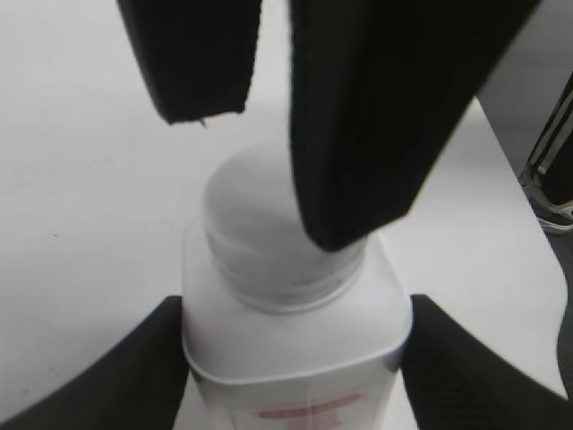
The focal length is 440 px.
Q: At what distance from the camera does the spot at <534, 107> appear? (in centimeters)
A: Approximately 64.4 centimeters.
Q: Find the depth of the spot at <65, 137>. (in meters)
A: Depth: 0.261 meters.
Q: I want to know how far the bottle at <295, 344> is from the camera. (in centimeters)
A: That's 10.3 centimeters.
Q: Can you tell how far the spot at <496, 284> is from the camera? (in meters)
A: That's 0.191 meters.
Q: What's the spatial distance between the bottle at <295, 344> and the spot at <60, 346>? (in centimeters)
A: roughly 11.6 centimeters
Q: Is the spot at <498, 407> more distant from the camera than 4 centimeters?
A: Yes
